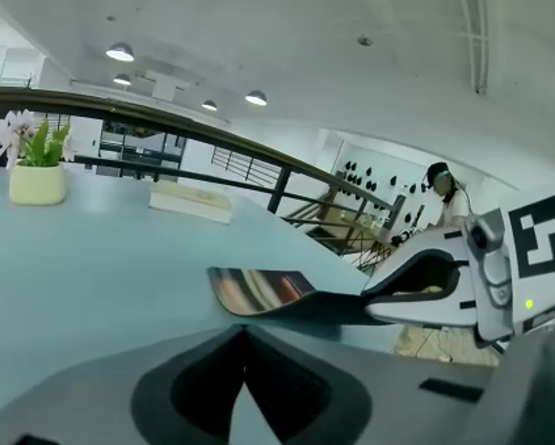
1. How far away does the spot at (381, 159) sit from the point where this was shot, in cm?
518
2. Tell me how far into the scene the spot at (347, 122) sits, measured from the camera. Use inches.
151
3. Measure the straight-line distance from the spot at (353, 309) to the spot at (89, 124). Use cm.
744
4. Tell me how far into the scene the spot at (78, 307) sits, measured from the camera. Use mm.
125
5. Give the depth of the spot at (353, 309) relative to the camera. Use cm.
19
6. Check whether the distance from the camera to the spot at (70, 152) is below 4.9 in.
No
